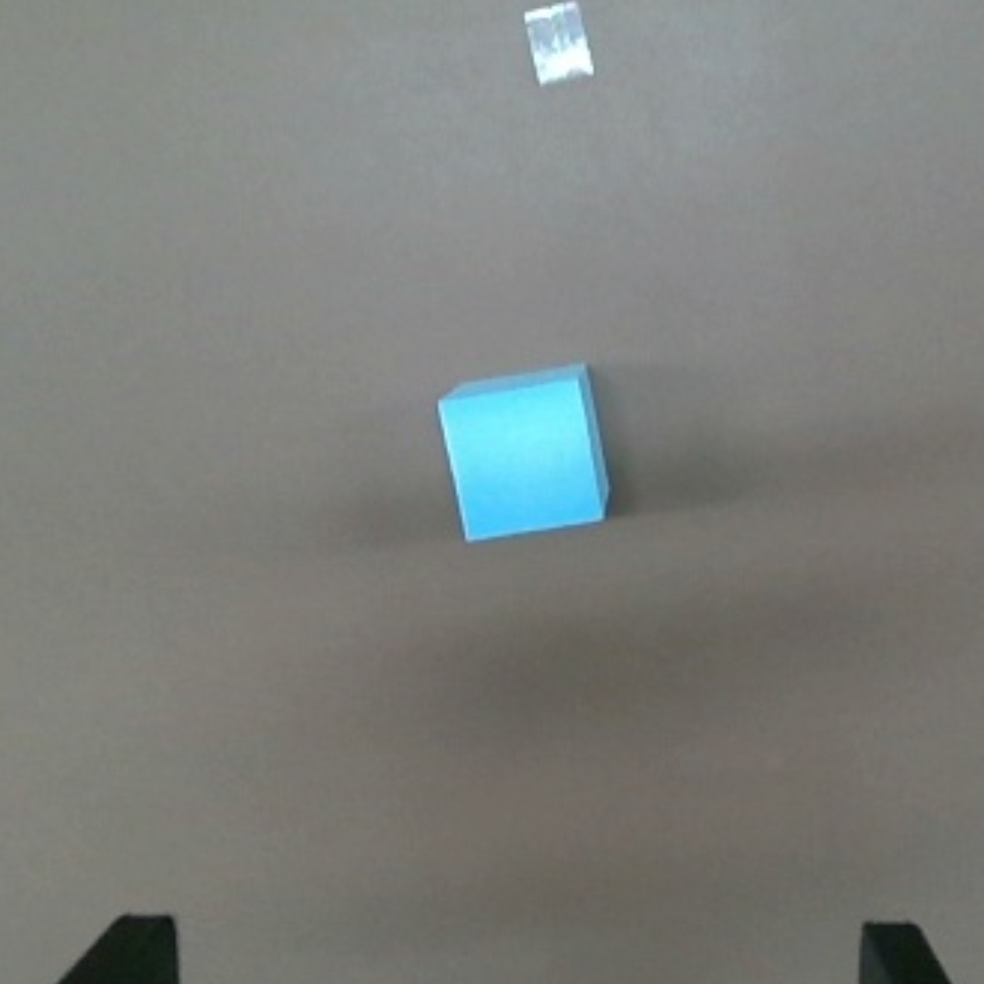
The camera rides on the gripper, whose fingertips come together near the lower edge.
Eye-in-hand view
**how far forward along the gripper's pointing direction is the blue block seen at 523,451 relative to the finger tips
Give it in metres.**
0.321 m

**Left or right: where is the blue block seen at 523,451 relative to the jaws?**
left

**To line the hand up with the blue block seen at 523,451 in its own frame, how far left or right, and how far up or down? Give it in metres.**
0.021 m left / 0.058 m up

